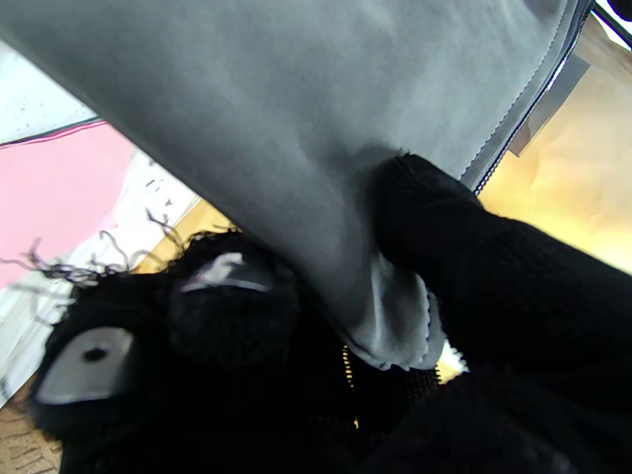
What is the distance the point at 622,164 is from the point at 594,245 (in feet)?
0.721

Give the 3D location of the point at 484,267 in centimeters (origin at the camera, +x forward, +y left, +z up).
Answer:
(6.5, -3.0, -0.5)

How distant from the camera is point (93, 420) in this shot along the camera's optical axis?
0.053 meters

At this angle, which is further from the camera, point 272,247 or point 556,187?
point 556,187

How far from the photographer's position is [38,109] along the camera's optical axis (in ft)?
0.565

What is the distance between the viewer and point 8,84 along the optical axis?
0.489ft

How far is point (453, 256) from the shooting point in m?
0.071

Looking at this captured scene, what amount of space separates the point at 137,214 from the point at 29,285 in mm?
123

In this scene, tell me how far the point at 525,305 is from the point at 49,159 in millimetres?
240

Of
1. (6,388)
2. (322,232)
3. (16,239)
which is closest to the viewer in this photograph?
(322,232)

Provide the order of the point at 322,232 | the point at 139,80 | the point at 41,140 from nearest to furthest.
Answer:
1. the point at 139,80
2. the point at 322,232
3. the point at 41,140

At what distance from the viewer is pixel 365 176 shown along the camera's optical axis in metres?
0.101

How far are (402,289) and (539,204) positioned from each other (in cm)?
70.3

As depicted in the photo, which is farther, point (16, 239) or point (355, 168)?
point (16, 239)

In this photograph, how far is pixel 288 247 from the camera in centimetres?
8.3

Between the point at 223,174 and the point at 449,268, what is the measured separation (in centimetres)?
5.0

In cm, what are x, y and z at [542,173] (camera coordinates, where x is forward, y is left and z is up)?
(70.2, -43.4, 12.2)

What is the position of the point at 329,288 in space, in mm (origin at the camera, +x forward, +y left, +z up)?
(87, -3, -12)

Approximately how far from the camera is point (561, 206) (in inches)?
27.17

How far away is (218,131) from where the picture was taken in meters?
0.076

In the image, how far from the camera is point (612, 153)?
0.760 m

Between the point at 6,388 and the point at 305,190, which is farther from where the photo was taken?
the point at 6,388
